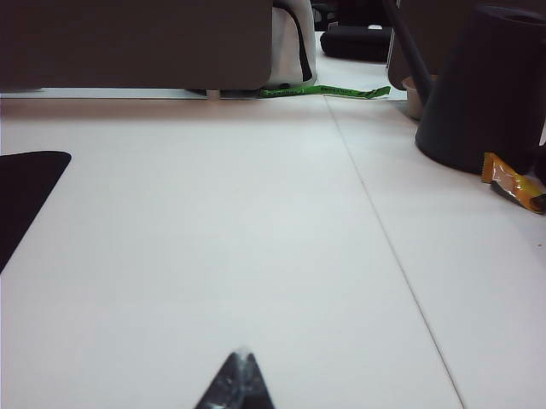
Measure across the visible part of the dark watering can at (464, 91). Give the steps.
Real span ≈ 16.5 cm
Edge pixels: (464, 28), (464, 170)
Span in the image = 170 - 28 = 142 px
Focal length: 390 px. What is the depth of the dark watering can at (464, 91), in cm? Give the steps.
Distance = focal length × real span / span in the image = 390 × 16.5 / 142 = 45.3 cm
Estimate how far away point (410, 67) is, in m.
0.57
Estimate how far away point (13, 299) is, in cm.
28.8
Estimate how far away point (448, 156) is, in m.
0.49
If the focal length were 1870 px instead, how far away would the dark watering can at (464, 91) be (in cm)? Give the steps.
Distance = focal length × real span / span in the image = 1870 × 16.5 / 142 = 217.3 cm
